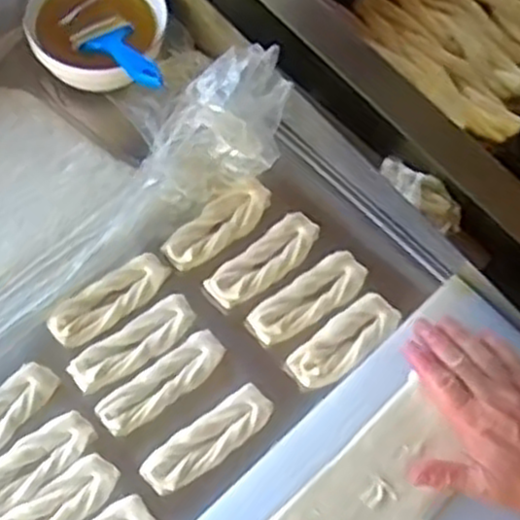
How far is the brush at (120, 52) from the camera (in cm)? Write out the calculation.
Opposite edges: (80, 39), (162, 87)
Physical span parallel to the image plane ≈ 8.1 cm
Span in the image = sqrt((162 - 80)^2 + (87 - 39)^2) = 95 px
Focal length ≈ 760 px
Depth = focal length * physical span / span in the image = 760 * 8.1 / 95 = 64.8 cm
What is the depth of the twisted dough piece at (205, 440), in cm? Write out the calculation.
Opposite edges: (147, 483), (268, 399)
Physical span parallel to the image plane ≈ 11.5 cm
Span in the image = sqrt((268 - 147)^2 + (483 - 399)^2) = 147 px
Depth = focal length * physical span / span in the image = 760 * 11.5 / 147 = 59.5 cm
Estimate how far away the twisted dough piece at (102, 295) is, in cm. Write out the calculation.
Opposite edges: (54, 338), (166, 263)
Physical span parallel to the image plane ≈ 11.1 cm
Span in the image = sqrt((166 - 54)^2 + (338 - 263)^2) = 135 px
Depth = focal length * physical span / span in the image = 760 * 11.1 / 135 = 62.5 cm
